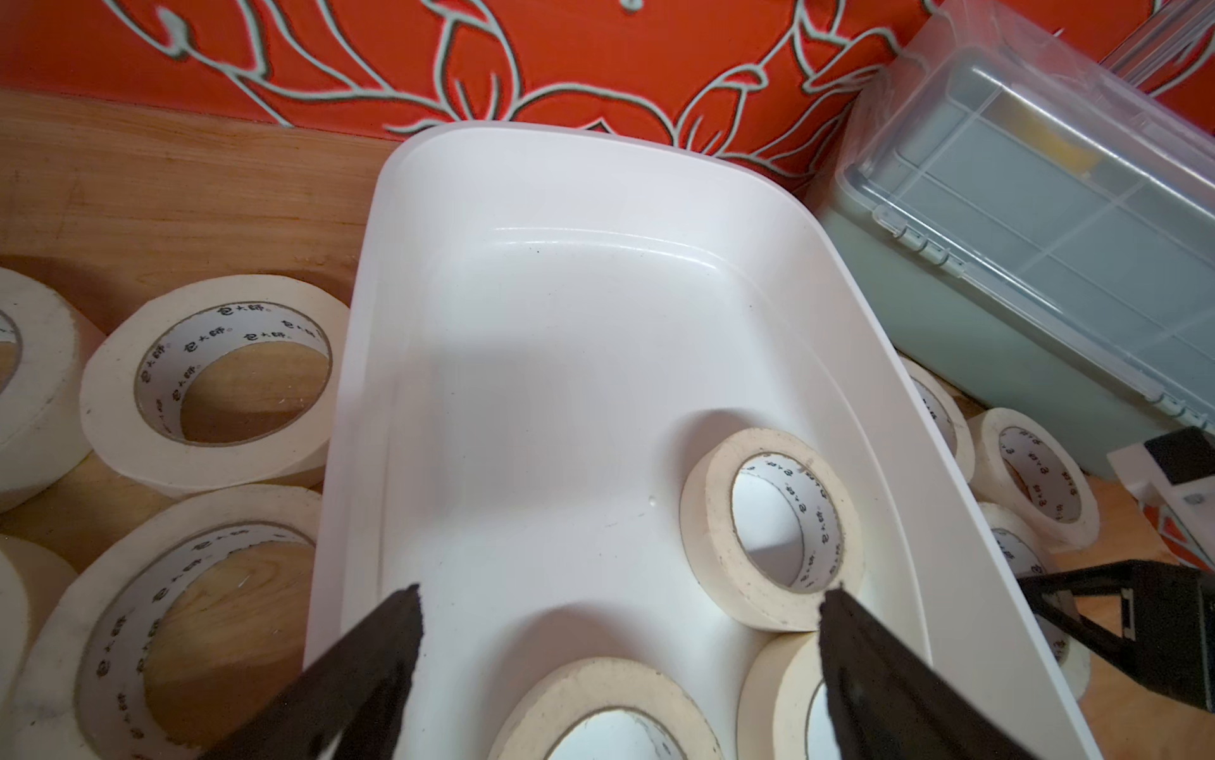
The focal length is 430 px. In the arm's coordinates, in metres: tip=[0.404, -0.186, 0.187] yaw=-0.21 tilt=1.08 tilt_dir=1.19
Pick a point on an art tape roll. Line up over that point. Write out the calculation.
Art tape roll: pixel (221, 315)
Going straight down, the gripper lands at: (522, 645)
Offset right in the picture ≈ -0.184 m
Offset up in the picture ≈ 0.142 m
Picture right, in the arm's axes = (cos(yaw), sin(yaw)) = (cos(-0.21), sin(-0.21)) = (0.978, -0.208)
Picture up, in the arm's axes = (-sin(yaw), cos(yaw)) = (0.208, 0.978)
Move = offset right · picture right + offset up · picture up = -0.184 · (0.978, -0.208) + 0.142 · (0.208, 0.978) = (-0.150, 0.177) m
Goal = tip + move = (0.404, -0.186) + (-0.150, 0.177) = (0.254, -0.009) m
Length of the move = √((-0.150)² + 0.177²) = 0.232 m
Lined up before the move (within 0.02 m)? 0.232 ≥ 0.02, so no
